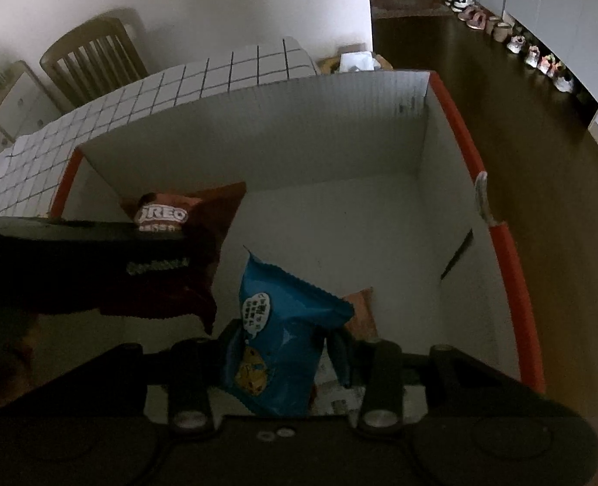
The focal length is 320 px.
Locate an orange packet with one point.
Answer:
[361,311]

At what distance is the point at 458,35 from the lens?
157.5cm

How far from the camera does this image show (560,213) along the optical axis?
985 mm

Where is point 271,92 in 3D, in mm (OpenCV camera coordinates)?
(-17, -98, 193)

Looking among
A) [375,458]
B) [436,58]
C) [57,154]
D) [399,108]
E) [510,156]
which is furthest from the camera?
[436,58]

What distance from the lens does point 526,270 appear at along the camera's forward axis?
0.930 m

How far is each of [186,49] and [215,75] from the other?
2.593 feet

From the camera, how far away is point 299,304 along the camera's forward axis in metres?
0.124

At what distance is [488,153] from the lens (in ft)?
3.811

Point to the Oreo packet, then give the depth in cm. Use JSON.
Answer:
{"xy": [172, 216], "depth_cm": 17.3}

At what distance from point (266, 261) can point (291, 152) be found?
8.7cm

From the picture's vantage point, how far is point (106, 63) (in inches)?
34.13

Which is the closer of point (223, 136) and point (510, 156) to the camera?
point (223, 136)

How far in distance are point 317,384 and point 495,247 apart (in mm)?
123

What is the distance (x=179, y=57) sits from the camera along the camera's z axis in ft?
3.213

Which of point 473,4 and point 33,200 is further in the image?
point 473,4

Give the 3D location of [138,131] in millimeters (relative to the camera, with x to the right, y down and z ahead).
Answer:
(-118, -84, 208)

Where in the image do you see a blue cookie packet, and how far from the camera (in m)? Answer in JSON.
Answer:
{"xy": [281, 337], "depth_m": 0.121}

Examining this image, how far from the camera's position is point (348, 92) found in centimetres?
19.4

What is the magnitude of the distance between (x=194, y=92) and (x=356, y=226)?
28.8cm
